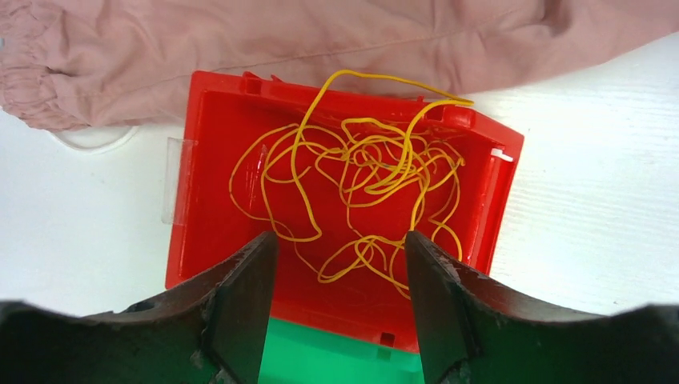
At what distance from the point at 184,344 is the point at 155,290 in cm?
25.9

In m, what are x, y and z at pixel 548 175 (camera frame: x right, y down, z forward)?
(0.134, -0.012, 0.227)

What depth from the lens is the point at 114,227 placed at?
28.1 centimetres

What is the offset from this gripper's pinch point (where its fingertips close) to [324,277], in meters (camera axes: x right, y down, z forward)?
(-0.011, 0.036, 0.074)

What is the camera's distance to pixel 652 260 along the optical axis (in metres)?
0.223

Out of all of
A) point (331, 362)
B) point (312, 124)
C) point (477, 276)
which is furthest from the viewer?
point (331, 362)

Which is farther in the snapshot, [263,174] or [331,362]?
[331,362]

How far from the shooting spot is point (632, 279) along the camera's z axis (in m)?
0.226

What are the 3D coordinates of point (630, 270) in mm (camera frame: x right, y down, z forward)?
(188, 51, 226)

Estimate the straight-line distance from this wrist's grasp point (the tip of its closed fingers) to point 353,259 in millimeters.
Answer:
97

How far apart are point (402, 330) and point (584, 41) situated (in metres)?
0.191

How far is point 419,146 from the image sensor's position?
222 millimetres

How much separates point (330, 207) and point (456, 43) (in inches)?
5.18

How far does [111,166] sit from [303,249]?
0.171m

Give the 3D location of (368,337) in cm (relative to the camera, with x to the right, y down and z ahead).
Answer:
(1.2, 7.3, 17.4)

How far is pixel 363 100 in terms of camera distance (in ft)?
0.537

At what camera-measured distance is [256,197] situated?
0.804ft

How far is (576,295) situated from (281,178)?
0.218 m

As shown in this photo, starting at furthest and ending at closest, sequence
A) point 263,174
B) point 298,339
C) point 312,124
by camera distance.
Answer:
point 263,174
point 312,124
point 298,339

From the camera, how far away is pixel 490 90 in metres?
0.220

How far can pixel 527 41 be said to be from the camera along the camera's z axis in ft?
0.630

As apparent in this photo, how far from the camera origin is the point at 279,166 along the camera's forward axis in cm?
24.3

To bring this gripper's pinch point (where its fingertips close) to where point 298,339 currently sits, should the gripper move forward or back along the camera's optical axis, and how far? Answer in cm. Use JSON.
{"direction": "forward", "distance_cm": 3.3}

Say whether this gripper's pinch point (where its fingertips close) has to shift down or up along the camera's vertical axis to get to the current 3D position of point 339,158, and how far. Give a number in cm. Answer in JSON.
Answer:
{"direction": "up", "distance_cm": 4.2}

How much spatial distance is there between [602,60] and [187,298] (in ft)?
0.822

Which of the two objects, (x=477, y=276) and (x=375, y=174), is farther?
(x=375, y=174)
